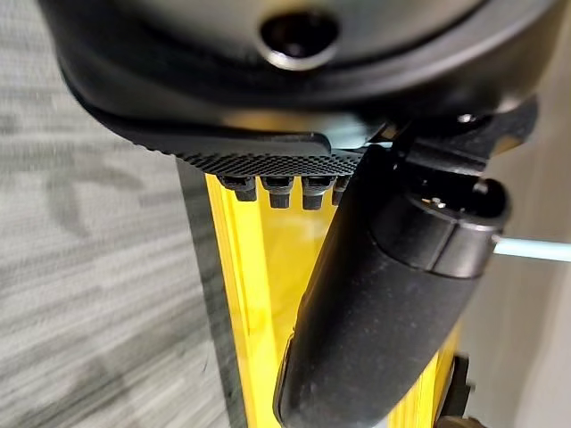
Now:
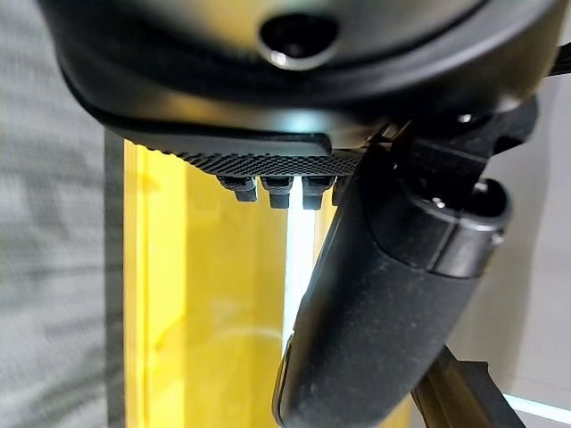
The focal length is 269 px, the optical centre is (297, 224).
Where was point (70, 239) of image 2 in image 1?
hidden
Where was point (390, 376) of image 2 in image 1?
on the gripper
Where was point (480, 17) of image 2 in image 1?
on the gripper
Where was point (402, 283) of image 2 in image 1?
on the gripper
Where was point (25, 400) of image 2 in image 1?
[129, 264]
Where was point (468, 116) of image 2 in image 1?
on the gripper
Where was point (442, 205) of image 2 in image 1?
on the gripper
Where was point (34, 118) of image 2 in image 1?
out of view
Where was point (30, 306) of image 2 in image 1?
[116, 184]
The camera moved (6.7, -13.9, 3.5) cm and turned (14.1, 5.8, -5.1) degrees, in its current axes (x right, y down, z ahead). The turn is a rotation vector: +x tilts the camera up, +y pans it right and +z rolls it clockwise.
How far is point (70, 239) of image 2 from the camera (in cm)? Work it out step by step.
In image 1: hidden, so can't triangulate
Depth ~ 55.5 cm
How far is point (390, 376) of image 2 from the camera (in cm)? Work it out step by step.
In image 1: it moves with the camera, so can't triangulate
Depth ~ 7.7 cm
